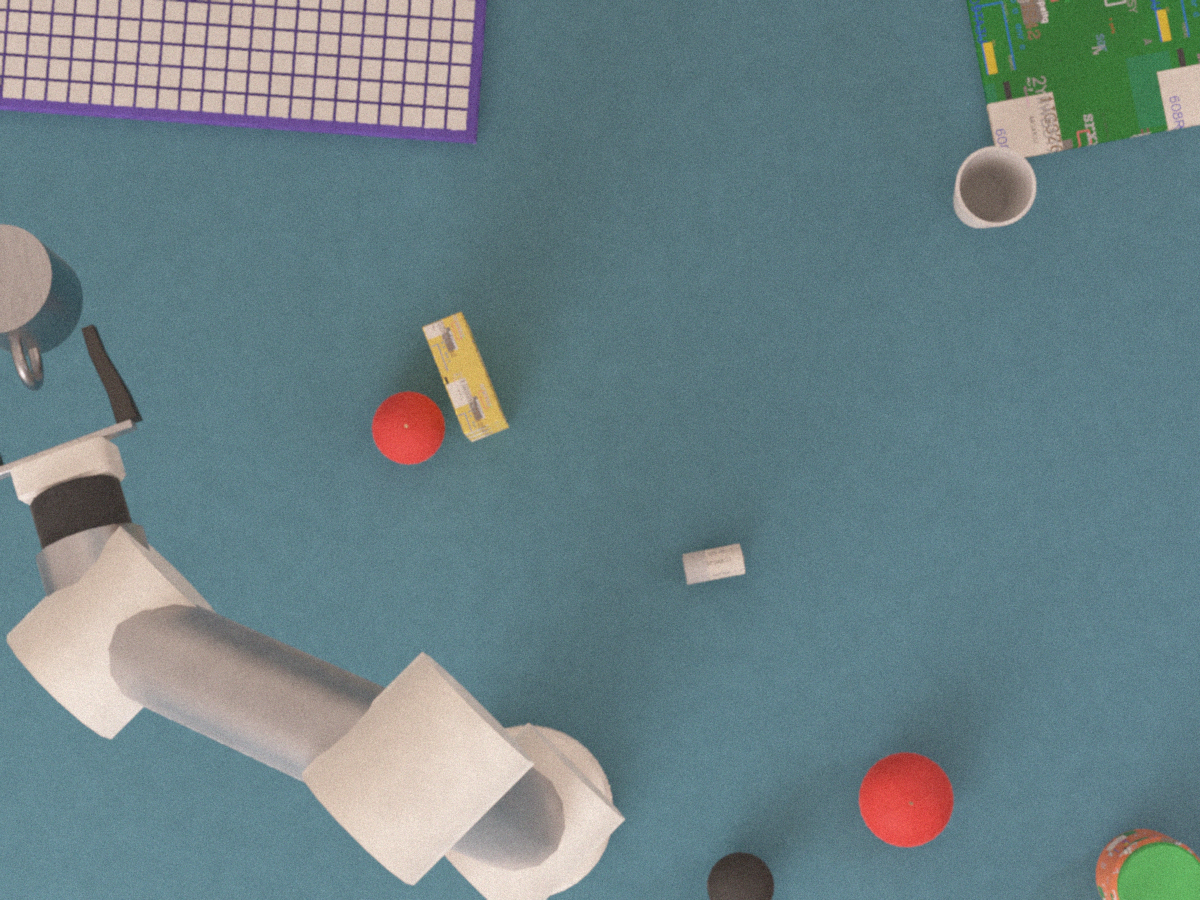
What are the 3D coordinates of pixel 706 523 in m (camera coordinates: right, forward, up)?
(0.091, 2.707, -0.063)

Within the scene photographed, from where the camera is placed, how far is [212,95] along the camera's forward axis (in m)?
2.704

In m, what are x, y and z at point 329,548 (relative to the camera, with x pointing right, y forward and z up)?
(-0.231, 2.706, -0.084)

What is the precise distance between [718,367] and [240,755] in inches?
20.69

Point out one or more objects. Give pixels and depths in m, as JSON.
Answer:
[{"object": "box", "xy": [465, 377], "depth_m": 2.549}, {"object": "mug", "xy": [34, 302], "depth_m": 2.387}]

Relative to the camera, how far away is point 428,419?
2659 millimetres

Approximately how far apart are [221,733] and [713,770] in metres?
0.573

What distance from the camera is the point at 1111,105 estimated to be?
2712 millimetres

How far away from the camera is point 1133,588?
2705 mm

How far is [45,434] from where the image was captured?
2.709 m

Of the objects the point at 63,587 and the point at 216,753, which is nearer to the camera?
the point at 63,587

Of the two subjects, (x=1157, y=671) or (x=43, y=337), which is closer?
(x=43, y=337)

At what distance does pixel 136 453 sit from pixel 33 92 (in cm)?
32.0

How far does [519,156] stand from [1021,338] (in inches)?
18.03

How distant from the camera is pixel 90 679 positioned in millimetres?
2317

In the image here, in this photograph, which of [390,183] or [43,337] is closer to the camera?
[43,337]

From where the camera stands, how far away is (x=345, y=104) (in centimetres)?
270.3

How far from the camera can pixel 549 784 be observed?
2.478m
